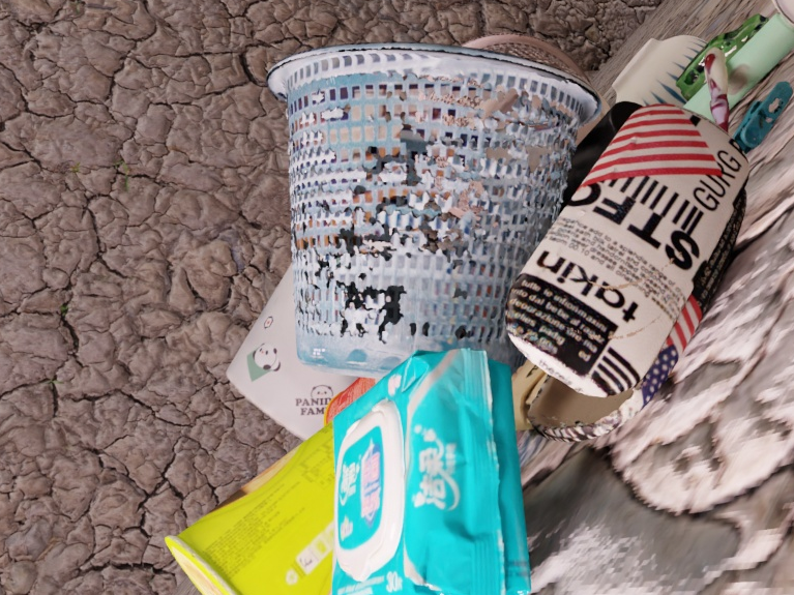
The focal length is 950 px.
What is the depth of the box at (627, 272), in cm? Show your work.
Opposite edges: (717, 125), (521, 430)
Physical span ≈ 15.9 cm
Span in the image = √((717 - 521)² + (430 - 125)²) = 363 px
Depth = focal length · physical span / span in the image = 950 · 15.9 / 363 = 41.6 cm
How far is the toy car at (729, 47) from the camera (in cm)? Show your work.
Opposite edges: (760, 15), (681, 94)
Physical span ≈ 9.1 cm
Span in the image = √((760 - 681)² + (94 - 15)²) = 112 px
Depth = focal length · physical span / span in the image = 950 · 9.1 / 112 = 77.2 cm
